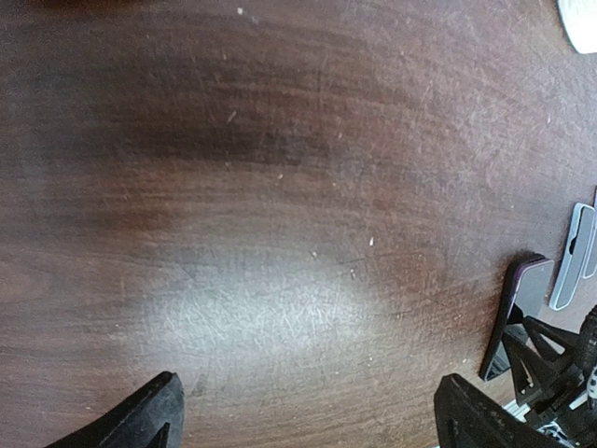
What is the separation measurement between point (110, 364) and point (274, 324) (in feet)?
0.34

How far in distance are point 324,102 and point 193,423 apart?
218mm

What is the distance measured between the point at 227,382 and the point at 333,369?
0.07m

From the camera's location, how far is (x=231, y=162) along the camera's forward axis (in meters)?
0.15

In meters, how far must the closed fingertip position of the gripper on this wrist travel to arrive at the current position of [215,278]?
0.09

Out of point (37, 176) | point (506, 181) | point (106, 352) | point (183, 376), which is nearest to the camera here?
point (37, 176)

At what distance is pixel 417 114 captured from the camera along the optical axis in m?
0.18

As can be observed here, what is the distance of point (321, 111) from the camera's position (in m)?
0.16

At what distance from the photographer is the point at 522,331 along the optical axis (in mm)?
281

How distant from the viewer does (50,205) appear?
0.388 feet

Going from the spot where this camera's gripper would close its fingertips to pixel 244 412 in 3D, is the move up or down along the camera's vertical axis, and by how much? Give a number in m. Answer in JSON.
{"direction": "down", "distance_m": 0.070}

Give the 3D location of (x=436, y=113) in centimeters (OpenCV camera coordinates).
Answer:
(8.7, -8.0, 18.8)

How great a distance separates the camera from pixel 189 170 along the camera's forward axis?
14.2 cm

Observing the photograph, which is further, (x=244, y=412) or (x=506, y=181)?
(x=506, y=181)

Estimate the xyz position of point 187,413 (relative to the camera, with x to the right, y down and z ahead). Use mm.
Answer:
(-79, 118, 174)

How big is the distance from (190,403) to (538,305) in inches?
14.57

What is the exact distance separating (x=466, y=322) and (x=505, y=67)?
231mm

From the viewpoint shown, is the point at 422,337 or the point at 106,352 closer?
the point at 106,352

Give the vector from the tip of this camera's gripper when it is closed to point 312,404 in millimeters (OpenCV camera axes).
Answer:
(4, 75, 119)

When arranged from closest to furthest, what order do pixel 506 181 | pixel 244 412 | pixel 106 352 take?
pixel 106 352, pixel 244 412, pixel 506 181

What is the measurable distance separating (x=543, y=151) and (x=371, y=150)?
22.0cm

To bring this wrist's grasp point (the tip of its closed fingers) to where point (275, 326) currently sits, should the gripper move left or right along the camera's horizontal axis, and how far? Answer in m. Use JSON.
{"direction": "left", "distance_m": 0.020}

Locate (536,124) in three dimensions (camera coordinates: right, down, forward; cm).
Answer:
(22.5, -10.7, 23.8)

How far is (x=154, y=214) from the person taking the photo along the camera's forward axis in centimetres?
14.1

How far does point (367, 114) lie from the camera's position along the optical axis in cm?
16.9

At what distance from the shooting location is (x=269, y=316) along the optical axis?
17.9 cm
